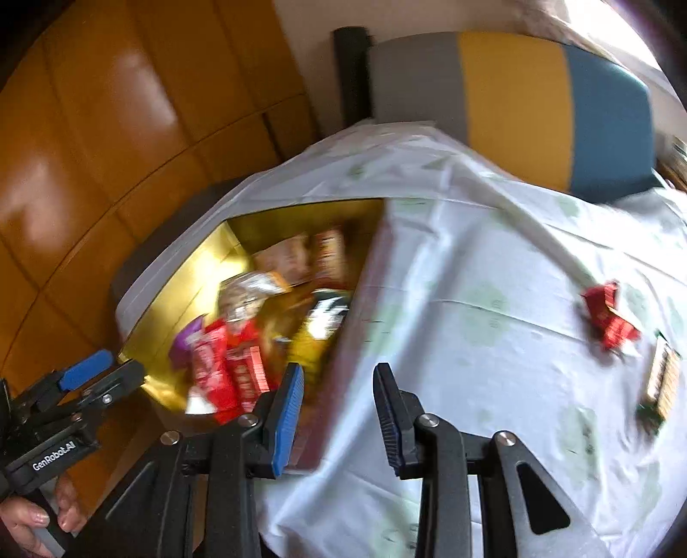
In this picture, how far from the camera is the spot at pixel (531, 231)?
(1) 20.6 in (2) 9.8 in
(2) 9.8 in
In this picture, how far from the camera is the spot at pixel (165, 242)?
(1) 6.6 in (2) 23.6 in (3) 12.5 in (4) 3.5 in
(2) 23.6 in
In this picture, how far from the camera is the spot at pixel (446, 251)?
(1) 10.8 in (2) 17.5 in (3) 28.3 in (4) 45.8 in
(1) 10.8 in
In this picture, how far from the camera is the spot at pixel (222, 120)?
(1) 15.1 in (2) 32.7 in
(2) 32.7 in
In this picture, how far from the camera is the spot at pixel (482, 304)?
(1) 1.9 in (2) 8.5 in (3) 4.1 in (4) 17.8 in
(2) 8.5 in
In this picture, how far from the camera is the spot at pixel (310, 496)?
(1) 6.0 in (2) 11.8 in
(1) 6.0 in
